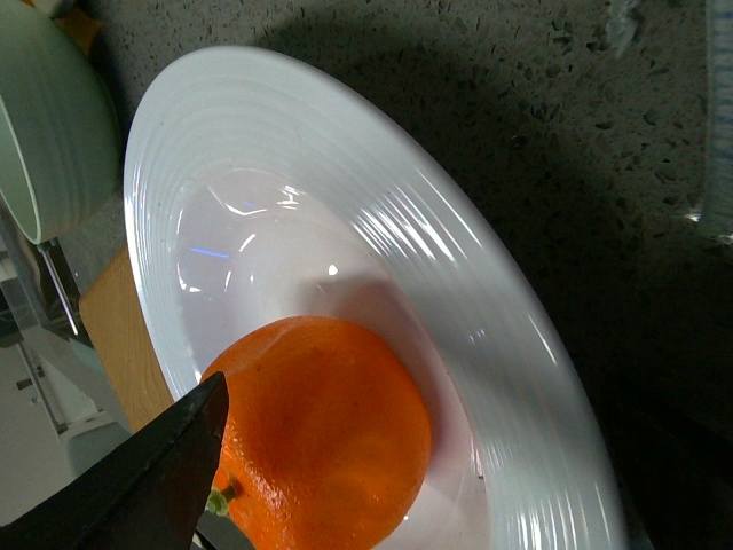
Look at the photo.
Q1. What depth would a depth sensor at the camera report for pixel (536, 150)?
(a) 2.7 cm (b) 5.1 cm (c) 9.6 cm
A1. c

Q2. distance from camera to pixel (10, 186)?
(a) 29.2 cm (b) 13.3 cm (c) 6.1 cm (d) 2.8 cm
A2. a

Q3. Pixel (462, 174) is how far from pixel (102, 325)?
(a) 41.0 cm (b) 19.1 cm
A3. a

Q4. Is pixel (498, 360) nearer to the camera than pixel (230, 479), or the other way round?
(a) pixel (230, 479) (b) pixel (498, 360)
A4. b

